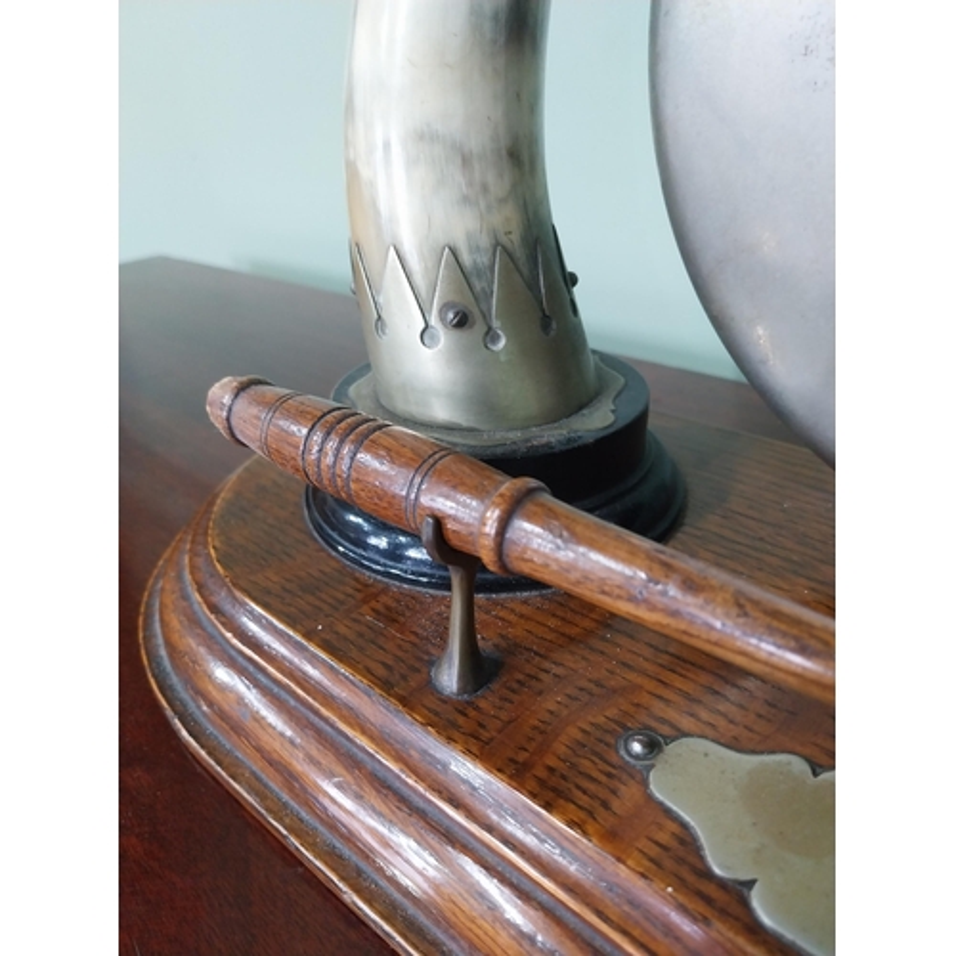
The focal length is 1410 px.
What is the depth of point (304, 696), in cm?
31.9
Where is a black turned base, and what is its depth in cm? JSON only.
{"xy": [545, 456], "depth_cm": 33.5}
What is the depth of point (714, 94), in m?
0.278
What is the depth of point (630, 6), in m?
0.471
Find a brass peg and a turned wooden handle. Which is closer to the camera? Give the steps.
Brass peg: at (461, 620), depth ≈ 30.2 cm
Turned wooden handle: at (528, 528), depth ≈ 27.0 cm
Depths: 27.0 < 30.2
Closer to the camera: turned wooden handle
